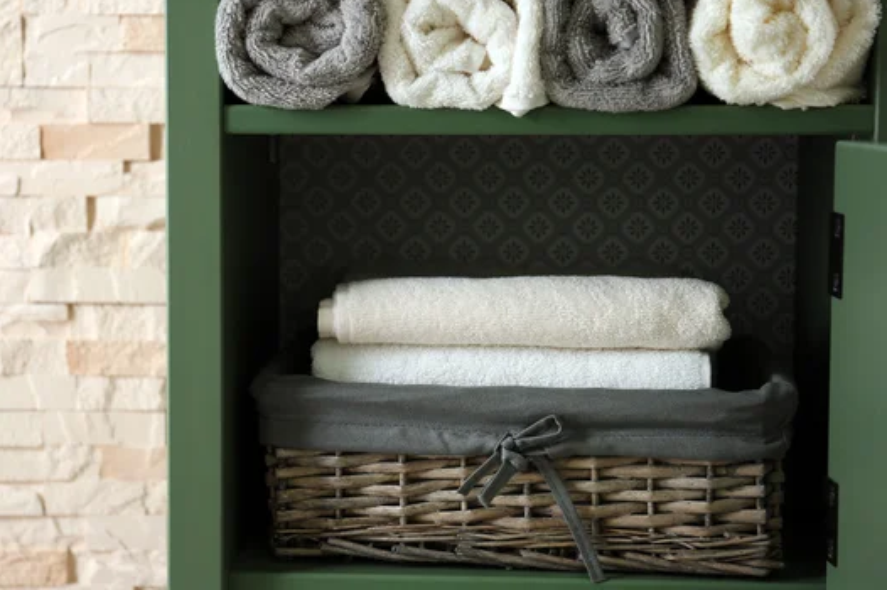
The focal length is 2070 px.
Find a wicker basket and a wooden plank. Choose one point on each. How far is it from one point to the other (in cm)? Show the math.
Wicker basket: pixel (530, 514), depth ≈ 149.7 cm
Wooden plank: pixel (550, 120), depth ≈ 143.8 cm
Difference in the image plane ≈ 28.2 cm
Depth difference = 149.7 - 143.8 = 5.9 cm
Total distance = √(difference in the image plane² + depth difference²) = √(28.2² + 5.9²) = 28.8 cm
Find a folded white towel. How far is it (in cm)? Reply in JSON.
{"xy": [532, 314], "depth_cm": 149.7}
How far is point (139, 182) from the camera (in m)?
1.74
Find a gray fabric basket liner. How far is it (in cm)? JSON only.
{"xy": [520, 408], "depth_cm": 147.1}
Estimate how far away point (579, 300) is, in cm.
150.3
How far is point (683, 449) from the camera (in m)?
1.47
